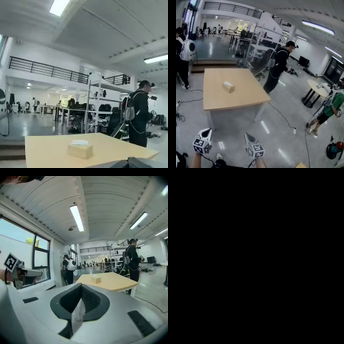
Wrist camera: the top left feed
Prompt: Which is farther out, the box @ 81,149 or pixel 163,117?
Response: pixel 163,117

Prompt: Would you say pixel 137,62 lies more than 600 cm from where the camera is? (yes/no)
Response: no

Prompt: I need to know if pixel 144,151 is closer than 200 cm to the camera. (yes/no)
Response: yes

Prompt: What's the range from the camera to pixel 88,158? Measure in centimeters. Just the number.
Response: 74.3

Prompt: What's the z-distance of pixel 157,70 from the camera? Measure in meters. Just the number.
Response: 3.864

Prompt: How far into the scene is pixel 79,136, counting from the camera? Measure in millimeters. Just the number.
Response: 1362

